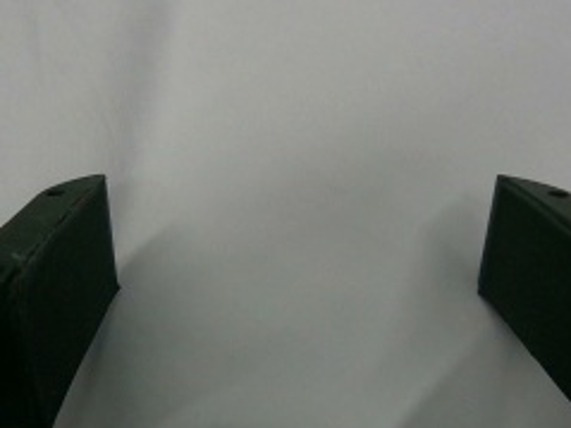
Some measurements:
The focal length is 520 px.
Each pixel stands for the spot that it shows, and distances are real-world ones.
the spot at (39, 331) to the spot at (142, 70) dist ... 3.1 inches
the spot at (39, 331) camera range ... 2.6 inches
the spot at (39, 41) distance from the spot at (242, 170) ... 2.6 inches
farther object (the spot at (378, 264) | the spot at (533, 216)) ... the spot at (378, 264)
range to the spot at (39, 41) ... 5.1 inches
